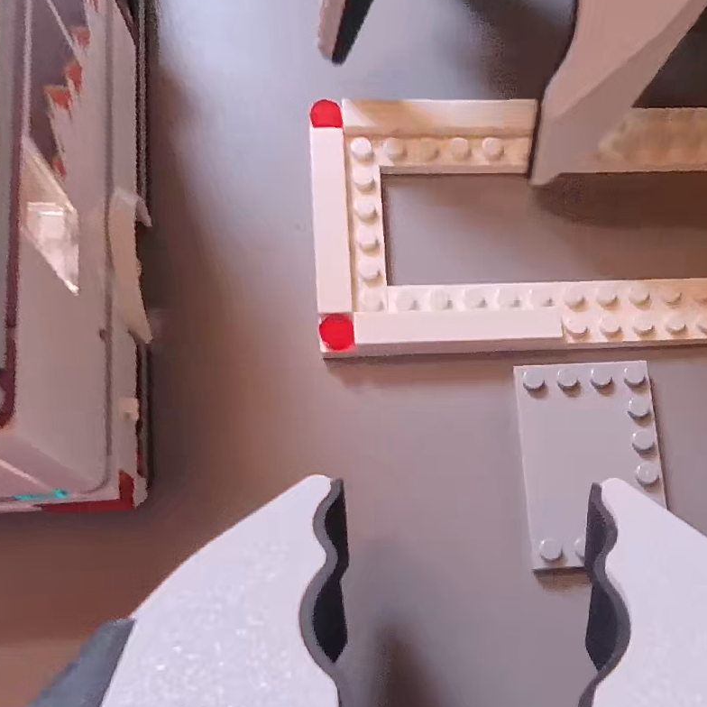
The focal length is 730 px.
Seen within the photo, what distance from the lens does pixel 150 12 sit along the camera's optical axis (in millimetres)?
222

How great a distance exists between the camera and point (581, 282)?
0.183 m

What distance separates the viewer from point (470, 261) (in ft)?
0.614

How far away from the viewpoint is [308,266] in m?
0.189

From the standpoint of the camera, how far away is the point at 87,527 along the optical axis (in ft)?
0.539

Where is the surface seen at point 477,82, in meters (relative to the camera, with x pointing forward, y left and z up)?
(0.209, -0.035, 0.067)

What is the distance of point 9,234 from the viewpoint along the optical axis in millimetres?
123

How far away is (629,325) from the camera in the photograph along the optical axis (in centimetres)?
17.5

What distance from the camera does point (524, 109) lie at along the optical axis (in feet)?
0.653

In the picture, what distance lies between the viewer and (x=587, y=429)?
0.542 ft
